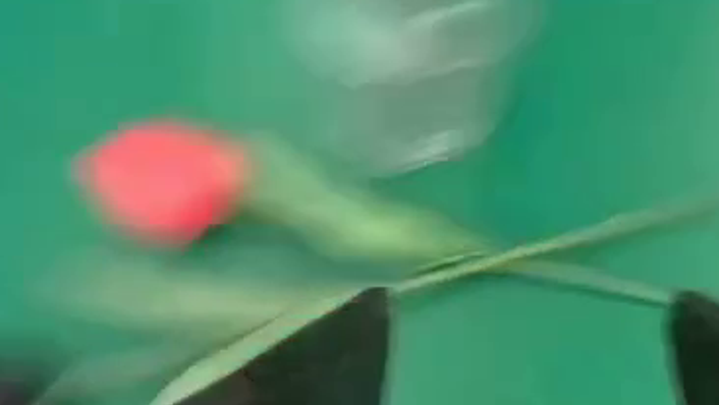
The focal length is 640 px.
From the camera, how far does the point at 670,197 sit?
26.7 centimetres

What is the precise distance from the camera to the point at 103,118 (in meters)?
0.295

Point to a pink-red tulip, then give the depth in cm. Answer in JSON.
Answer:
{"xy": [158, 175], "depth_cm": 24.4}

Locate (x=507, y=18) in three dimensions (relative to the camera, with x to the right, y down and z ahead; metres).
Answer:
(0.075, -0.093, 0.315)

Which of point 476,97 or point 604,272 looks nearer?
point 604,272

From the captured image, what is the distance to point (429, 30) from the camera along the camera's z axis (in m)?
0.204

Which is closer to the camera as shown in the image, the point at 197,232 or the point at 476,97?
the point at 197,232

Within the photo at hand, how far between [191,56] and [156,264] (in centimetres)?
10.2

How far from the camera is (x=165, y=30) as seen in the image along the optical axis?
0.316 m

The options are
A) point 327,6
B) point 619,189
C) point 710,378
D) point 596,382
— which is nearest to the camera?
point 710,378

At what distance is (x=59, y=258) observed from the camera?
267 millimetres

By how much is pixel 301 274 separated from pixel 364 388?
0.574 ft

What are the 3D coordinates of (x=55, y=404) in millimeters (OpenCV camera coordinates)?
(-104, 70, 241)

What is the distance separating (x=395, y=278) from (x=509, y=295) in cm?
4.6

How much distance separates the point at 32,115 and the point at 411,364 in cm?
19.3

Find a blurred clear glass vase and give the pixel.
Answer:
(415, 14)

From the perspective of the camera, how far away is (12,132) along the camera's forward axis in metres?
0.293

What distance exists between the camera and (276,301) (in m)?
0.238

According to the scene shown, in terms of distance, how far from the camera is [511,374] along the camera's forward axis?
23.7cm
